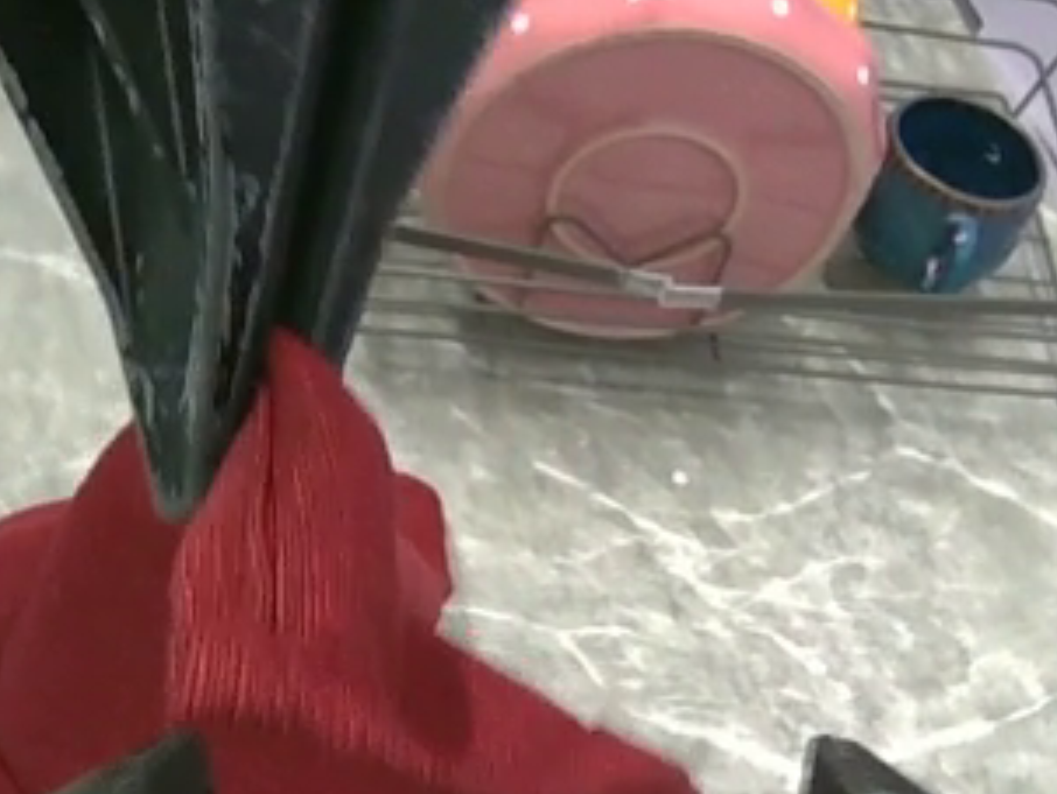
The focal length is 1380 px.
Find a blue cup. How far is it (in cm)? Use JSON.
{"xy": [943, 183], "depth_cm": 66.4}
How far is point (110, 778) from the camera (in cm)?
13.0
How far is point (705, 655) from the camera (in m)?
0.579
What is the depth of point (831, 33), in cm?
49.6
